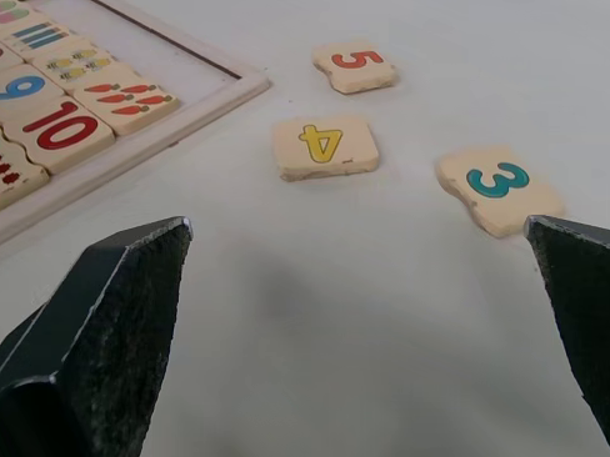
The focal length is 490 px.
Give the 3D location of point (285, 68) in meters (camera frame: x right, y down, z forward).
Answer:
(-0.009, -0.072, 0.215)

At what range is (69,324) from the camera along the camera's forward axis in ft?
0.204

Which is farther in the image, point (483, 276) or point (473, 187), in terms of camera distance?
point (473, 187)

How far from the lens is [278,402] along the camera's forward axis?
116 mm

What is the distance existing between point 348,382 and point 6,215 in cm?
11.7

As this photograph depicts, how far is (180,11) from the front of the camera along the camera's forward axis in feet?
0.830

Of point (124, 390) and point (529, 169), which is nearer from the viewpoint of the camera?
point (124, 390)

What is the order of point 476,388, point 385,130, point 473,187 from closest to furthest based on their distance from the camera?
point 476,388
point 473,187
point 385,130

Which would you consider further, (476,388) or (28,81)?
(28,81)

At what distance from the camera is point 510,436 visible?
0.108 meters

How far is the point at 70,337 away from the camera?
60 millimetres

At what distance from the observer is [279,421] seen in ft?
0.371

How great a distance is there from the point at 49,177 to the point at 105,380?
0.408 feet

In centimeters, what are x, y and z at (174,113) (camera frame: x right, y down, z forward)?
(-5.2, -4.6, 19.3)

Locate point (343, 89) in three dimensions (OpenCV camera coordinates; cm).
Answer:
(1.6, -5.8, 20.1)

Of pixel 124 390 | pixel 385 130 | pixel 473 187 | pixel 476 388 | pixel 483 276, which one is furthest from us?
pixel 385 130

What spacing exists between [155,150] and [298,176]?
54mm

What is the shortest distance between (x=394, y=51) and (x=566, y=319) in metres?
0.168

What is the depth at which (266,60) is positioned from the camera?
220mm

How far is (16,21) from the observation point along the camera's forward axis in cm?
24.0

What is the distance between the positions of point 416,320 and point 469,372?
0.060ft

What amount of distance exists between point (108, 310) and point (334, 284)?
0.079 meters

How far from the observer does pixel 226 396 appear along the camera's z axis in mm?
116
